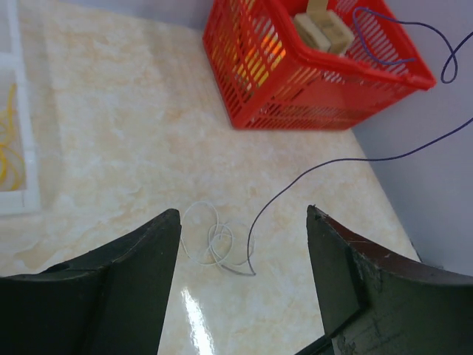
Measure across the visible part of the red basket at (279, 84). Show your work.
Physical span ~ 48.2 cm
Edge pixels: (211, 64), (425, 64)
Span in pixels = 425 - 211 = 214 px
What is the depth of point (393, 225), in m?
0.732
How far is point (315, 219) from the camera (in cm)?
13.1
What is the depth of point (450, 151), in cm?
69.8
